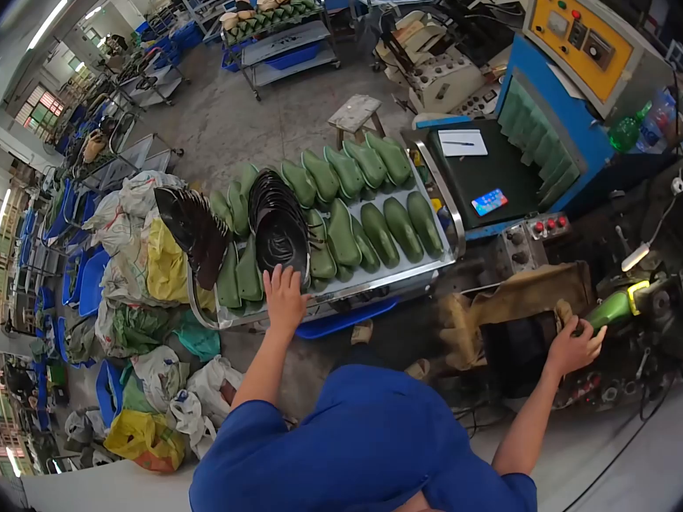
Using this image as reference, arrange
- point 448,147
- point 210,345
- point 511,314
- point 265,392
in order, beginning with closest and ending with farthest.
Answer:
1. point 265,392
2. point 511,314
3. point 448,147
4. point 210,345

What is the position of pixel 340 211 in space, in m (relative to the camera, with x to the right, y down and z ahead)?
(-0.002, -0.145, 0.884)

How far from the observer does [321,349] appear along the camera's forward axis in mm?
1546

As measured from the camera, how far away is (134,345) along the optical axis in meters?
1.443

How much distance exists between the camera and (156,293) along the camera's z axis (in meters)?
1.370

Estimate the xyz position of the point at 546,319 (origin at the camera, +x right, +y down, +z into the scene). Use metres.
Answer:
(0.476, 0.147, 0.481)

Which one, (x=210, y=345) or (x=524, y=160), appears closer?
(x=524, y=160)

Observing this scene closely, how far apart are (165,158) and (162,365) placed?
206.4 cm

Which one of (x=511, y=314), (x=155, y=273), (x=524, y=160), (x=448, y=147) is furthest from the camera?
(x=155, y=273)

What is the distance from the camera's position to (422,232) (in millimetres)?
838

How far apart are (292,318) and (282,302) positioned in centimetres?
4.4

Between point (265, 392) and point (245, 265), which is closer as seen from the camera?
point (265, 392)

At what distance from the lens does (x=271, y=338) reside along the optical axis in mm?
582

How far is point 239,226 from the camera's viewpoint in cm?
91.6

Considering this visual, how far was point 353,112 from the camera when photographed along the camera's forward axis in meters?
1.543

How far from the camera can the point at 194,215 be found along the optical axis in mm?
804

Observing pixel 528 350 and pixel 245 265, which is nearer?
pixel 528 350

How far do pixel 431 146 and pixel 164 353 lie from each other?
2154mm

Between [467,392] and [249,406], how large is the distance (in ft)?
4.888

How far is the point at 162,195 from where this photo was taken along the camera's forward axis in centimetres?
77.2

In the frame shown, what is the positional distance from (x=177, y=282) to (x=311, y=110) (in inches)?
69.89

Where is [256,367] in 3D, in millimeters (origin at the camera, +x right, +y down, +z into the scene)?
(-185, 242, 532)

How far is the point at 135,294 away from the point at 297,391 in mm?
1231
